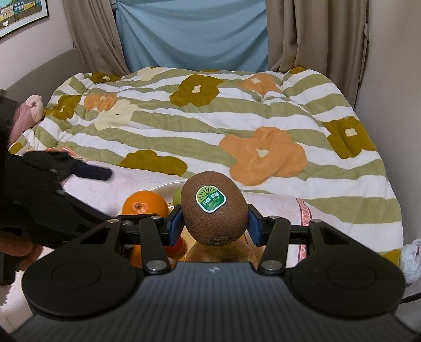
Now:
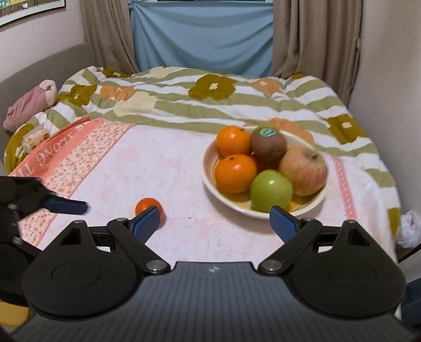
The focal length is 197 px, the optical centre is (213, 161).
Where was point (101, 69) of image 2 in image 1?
[90, 74]
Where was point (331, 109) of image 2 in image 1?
[334, 111]
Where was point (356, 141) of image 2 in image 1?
[360, 156]
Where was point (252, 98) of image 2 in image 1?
[236, 103]
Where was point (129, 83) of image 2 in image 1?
[116, 88]
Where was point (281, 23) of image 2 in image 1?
[275, 10]
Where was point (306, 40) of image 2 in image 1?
[304, 29]
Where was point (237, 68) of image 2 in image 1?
[232, 63]
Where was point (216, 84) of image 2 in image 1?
[199, 87]
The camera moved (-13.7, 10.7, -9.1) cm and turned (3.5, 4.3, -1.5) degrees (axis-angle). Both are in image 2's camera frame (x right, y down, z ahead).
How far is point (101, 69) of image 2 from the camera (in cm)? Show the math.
Same point in image 1: (90, 74)
Lens distortion: too large to triangulate
Depth: about 122.8 cm
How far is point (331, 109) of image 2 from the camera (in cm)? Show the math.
Same point in image 1: (334, 111)
Lens distortion: too large to triangulate
Depth: about 85.9 cm
